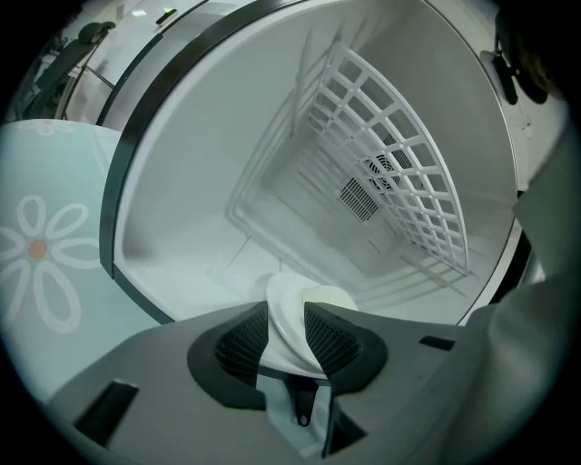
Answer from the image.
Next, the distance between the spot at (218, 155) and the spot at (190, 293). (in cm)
10.0 cm
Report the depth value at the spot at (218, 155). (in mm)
84 mm
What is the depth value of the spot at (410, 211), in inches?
6.7 in
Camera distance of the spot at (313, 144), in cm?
21.8 cm
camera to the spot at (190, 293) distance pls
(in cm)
7.8 cm
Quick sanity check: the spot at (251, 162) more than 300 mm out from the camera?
No
